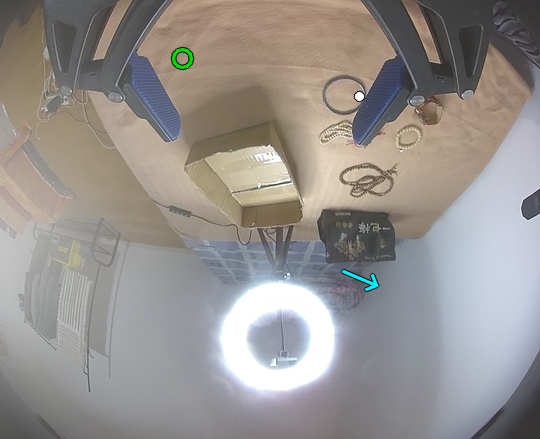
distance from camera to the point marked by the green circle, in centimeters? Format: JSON {"estimate_cm": 23.0}
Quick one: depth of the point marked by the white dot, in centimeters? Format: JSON {"estimate_cm": 27.7}
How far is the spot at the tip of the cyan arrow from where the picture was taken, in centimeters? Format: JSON {"estimate_cm": 104.2}
